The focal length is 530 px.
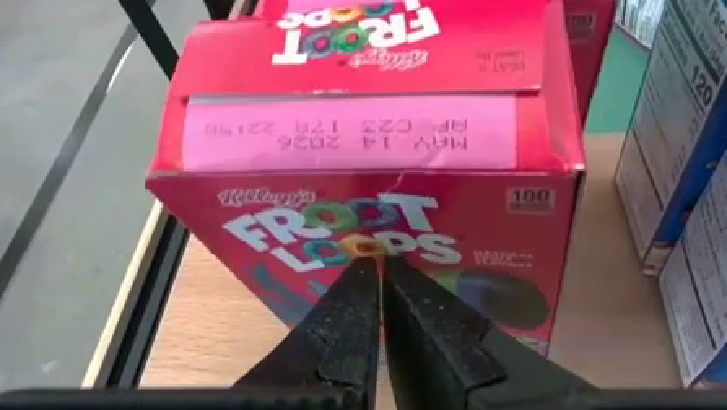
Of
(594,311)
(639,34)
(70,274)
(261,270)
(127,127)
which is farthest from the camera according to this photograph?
(127,127)

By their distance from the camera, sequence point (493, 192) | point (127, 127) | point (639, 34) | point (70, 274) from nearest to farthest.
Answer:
point (493, 192)
point (639, 34)
point (70, 274)
point (127, 127)

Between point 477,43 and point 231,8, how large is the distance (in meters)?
0.381

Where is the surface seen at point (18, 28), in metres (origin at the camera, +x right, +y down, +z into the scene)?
(-1.503, -0.769, 2.167)

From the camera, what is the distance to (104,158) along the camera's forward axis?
161.1cm

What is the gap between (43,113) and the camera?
180.4 centimetres

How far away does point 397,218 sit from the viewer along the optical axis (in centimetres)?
8.9

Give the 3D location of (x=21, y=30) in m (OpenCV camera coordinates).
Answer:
(-1.481, -0.758, 2.156)

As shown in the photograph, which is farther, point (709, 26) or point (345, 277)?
point (709, 26)

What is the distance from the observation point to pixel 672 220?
0.530 feet

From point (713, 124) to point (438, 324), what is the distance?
97mm

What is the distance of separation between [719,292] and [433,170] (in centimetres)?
10.1

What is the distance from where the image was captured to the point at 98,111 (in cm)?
174.7

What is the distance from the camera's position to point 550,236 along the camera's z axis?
3.45 inches

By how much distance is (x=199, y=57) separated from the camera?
0.091m

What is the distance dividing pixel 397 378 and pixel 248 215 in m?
0.038

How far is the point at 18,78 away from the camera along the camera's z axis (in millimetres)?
1953

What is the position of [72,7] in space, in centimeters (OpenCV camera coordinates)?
(-126.8, -86.1, 218.0)

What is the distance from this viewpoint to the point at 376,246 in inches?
3.89

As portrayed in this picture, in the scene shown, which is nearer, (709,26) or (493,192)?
(493,192)

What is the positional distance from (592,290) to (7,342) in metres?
1.527

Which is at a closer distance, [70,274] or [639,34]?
[639,34]

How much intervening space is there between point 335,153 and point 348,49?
18 millimetres
